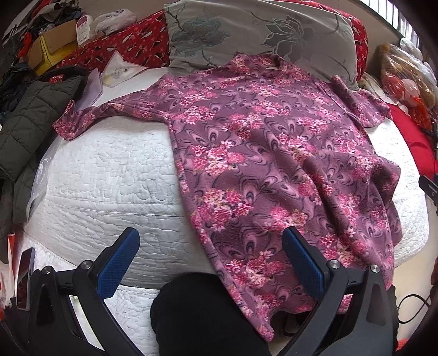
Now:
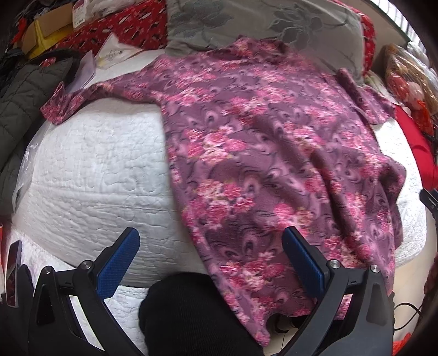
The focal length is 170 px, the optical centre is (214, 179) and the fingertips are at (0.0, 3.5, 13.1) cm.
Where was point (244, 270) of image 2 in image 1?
[247, 268]
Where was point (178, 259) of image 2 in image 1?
[187, 260]
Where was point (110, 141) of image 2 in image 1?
[123, 157]
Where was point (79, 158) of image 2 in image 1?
[95, 172]
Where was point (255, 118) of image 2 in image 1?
[252, 133]
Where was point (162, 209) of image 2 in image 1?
[173, 215]
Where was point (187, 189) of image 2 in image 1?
[194, 197]
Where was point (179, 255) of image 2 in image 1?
[188, 256]
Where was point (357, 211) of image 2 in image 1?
[351, 210]
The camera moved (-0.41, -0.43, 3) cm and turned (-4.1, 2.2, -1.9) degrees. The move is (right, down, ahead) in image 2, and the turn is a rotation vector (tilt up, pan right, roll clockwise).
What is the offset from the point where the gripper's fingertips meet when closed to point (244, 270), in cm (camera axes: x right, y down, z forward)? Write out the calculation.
Same point in image 1: (247, 268)
Lens distortion: significant, but it mostly cancels in the depth
With the camera's turn undone = (247, 268) rotated by (4.1, -2.2, 1.9) degrees = (237, 253)
Shift in y = 253 − 270 = -17 px
Pixels from centre = 253 − 179 = 74 px
Depth = (focal length × move down − pixels from centre × move ahead) ÷ shift = (170 × (-0.43) − 74 × 3) ÷ (-17) = (-73.1 − 222) ÷ (-17) = -295.1 ÷ (-17) = 17.4 cm
Right of the camera ≈ 3.5 cm
Down from the camera ≈ 10.5 cm
From the fingertips = (right, down, depth) − fingertips = (3.5, 10.5, 17.4) − (0.0, 3.5, 13.1) = (3.5, 7.0, 4.3) cm
Between the fingers? no
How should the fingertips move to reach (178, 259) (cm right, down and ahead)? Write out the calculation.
Same point in image 1: (187, 260)
Lens distortion: small
With the camera's turn undone = (187, 260) rotated by (4.1, -2.2, 1.9) degrees = (179, 245)
Shift in y = 245 − 259 = -14 px
Pixels from centre = 245 − 179 = 66 px
Depth = (focal length × move down − pixels from centre × move ahead) ÷ shift = (170 × (-0.43) − 66 × 3) ÷ (-14) = (-73.1 − 198) ÷ (-14) = -271.1 ÷ (-14) = 19.4 cm
Right of the camera ≈ -4.6 cm
Down from the camera ≈ 10.1 cm
From the fingertips = (right, down, depth) − fingertips = (-4.6, 10.1, 19.4) − (0.0, 3.5, 13.1) = (-4.6, 6.6, 6.3) cm
Between the fingers? no
